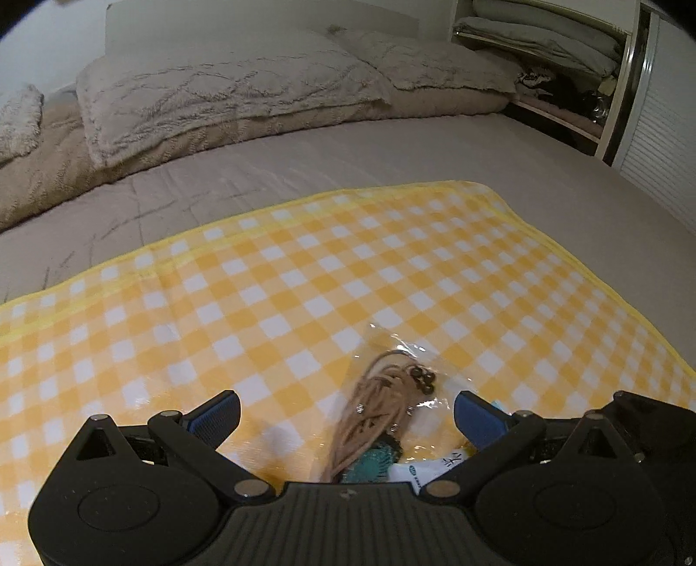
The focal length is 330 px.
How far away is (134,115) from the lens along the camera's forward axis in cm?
37.8

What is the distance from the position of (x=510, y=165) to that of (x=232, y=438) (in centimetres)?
71.9

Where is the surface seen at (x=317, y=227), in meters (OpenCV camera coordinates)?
(-0.032, -0.093, 0.325)

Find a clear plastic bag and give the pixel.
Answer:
(393, 392)

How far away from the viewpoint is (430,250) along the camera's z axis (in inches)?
12.64

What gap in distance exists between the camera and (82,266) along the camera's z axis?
25.8 cm

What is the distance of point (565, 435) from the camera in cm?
7.9

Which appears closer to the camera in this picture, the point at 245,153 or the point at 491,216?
the point at 491,216

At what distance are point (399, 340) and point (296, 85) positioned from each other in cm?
60.9

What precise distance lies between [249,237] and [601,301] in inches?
16.15

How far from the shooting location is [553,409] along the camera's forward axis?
0.202 metres

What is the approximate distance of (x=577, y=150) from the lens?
88.0 cm

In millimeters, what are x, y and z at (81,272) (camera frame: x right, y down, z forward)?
(-275, -46, 248)

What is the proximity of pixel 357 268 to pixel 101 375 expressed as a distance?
0.231 metres

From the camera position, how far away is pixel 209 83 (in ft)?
1.476

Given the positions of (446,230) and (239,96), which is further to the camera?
(239,96)

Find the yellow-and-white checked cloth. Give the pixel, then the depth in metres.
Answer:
(304, 278), 0.271 metres

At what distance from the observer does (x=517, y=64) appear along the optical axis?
983 mm

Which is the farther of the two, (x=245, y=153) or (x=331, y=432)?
(x=245, y=153)
